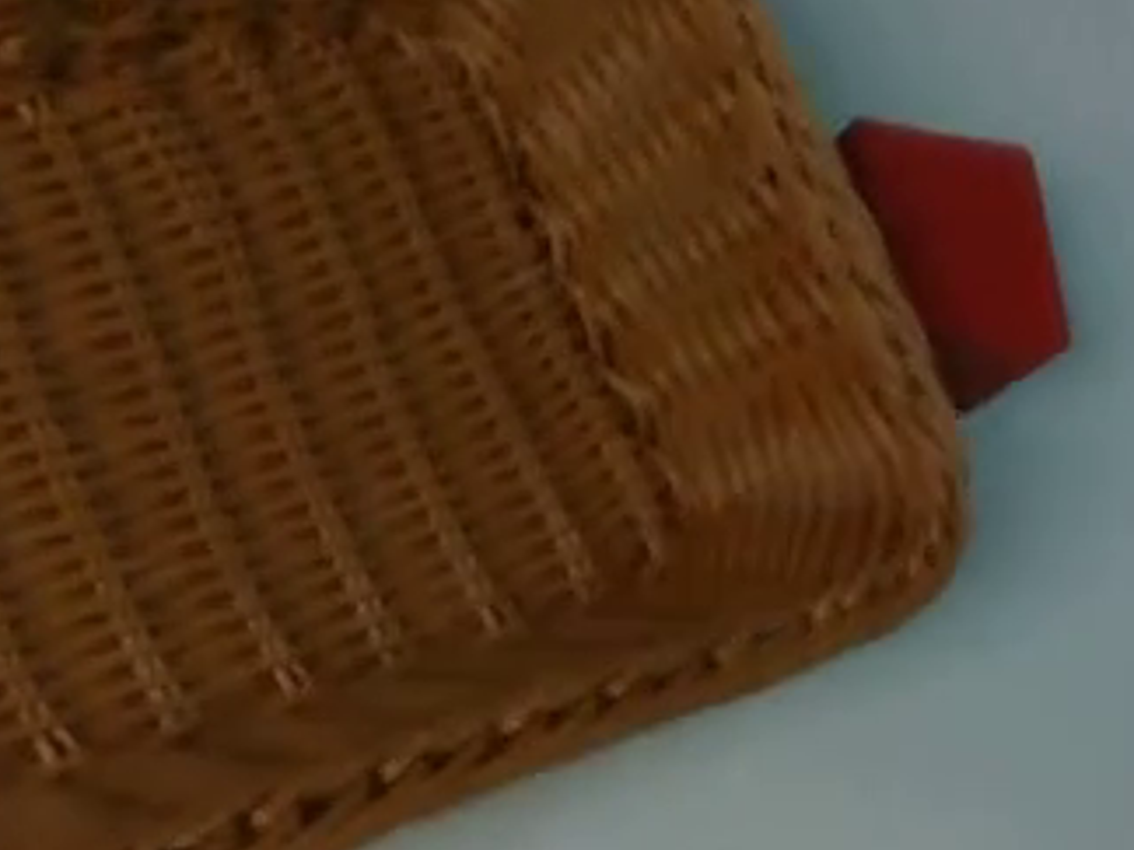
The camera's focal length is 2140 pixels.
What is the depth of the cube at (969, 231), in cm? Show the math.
True size ≈ 6.2 cm
Opposite edges: (925, 131), (1032, 371)
Apparent size = sqrt((1032 - 925)^2 + (371 - 131)^2) = 263 px
Distance from the camera = focal length * true size / apparent size = 2140 * 6.2 / 263 = 50.4 cm
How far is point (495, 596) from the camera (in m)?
0.456
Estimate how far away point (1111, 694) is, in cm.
52.0
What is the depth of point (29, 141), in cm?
45.1
